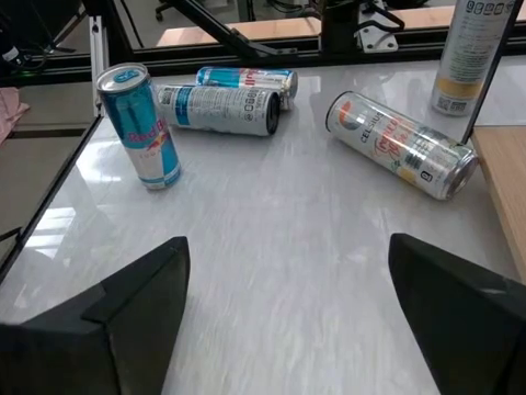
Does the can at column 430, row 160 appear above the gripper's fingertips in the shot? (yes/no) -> Yes.
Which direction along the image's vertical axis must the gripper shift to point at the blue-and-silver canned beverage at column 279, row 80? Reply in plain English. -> Needs to go up.
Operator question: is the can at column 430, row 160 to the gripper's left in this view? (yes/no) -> No.
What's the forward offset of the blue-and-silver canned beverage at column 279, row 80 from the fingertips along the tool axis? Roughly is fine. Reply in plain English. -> The blue-and-silver canned beverage at column 279, row 80 is 38 centimeters ahead.
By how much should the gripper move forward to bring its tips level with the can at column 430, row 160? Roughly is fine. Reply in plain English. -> Still 23 centimeters.
